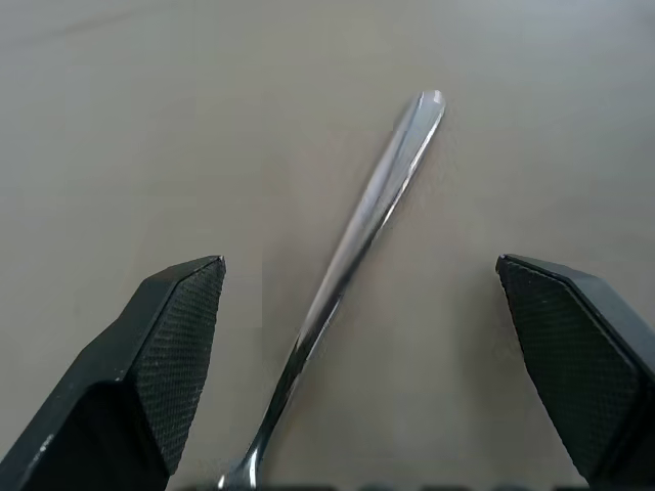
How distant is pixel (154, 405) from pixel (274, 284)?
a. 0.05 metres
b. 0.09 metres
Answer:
a
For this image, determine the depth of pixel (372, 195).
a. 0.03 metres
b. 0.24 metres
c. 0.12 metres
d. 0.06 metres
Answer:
c
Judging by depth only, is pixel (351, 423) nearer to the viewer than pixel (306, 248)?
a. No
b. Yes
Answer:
b
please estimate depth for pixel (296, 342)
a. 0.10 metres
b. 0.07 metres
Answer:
a
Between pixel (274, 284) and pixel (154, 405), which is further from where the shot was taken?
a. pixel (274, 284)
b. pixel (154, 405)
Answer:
a
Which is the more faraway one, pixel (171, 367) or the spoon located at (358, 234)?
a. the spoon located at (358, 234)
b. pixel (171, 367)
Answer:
a
